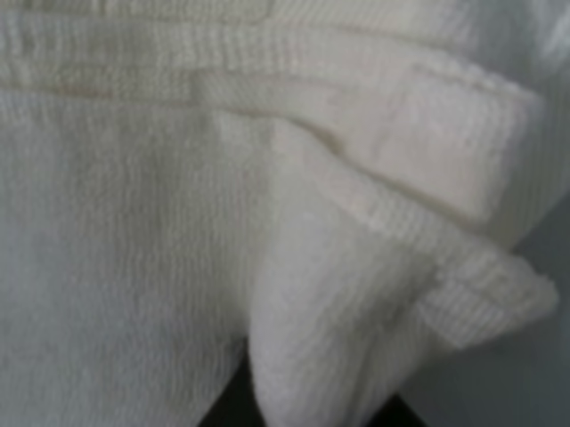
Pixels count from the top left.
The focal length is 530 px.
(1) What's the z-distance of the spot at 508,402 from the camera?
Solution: 4.7 inches.
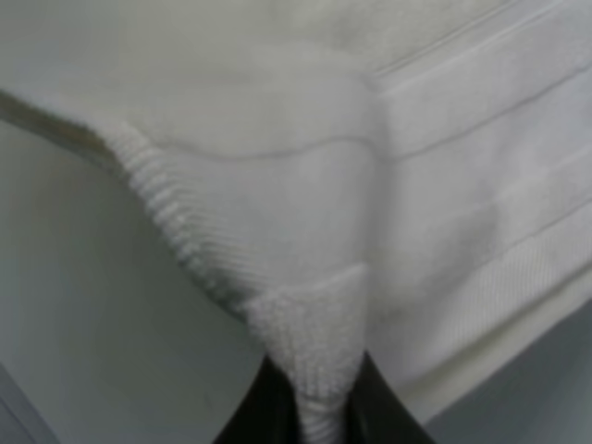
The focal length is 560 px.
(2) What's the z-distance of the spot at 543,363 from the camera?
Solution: 9.7 inches.
